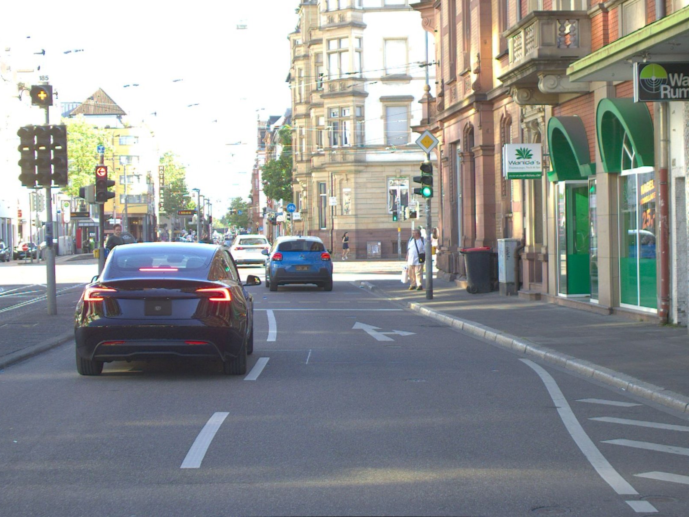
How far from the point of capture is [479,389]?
48.6ft

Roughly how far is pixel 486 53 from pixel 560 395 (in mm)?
24043

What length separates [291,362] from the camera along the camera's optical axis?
711 inches

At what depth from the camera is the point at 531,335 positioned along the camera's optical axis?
2105 cm

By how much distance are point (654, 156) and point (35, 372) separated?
34.8 ft

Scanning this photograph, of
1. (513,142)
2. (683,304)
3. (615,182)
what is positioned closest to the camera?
(683,304)

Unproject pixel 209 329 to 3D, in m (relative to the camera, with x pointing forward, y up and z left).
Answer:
(15.02, -0.72, 1.37)

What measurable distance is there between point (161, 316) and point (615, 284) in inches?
486

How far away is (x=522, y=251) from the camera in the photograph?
33.1 metres

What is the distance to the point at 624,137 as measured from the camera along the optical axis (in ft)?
80.5

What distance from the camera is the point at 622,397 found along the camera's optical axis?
1421 centimetres

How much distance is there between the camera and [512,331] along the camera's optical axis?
22.3 metres

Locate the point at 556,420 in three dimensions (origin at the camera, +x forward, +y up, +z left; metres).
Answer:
(12.23, -1.34, -1.76)

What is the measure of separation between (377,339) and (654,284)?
16.1 feet

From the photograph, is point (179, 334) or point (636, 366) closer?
point (179, 334)

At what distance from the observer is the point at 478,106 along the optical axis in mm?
37864

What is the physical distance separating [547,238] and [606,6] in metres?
7.13

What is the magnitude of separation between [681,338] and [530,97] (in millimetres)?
9645

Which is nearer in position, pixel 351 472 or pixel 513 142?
pixel 351 472

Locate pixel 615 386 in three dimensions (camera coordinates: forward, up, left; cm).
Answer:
(1517, -131, -279)

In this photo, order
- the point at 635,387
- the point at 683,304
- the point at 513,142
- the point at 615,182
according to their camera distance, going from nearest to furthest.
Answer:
the point at 635,387 → the point at 683,304 → the point at 615,182 → the point at 513,142

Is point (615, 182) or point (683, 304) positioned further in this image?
point (615, 182)

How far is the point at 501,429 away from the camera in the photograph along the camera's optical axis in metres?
11.7
